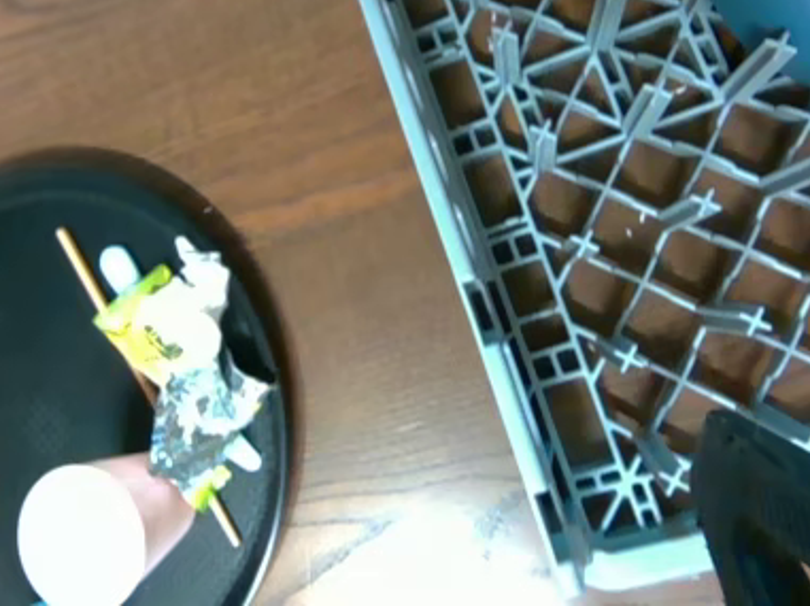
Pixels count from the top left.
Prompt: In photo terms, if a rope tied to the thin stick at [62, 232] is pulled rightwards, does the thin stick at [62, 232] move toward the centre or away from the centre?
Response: toward the centre

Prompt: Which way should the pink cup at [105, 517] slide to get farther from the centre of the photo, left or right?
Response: left

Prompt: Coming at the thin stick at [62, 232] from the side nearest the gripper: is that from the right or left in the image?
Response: right

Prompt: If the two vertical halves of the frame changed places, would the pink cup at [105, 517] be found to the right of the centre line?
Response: yes

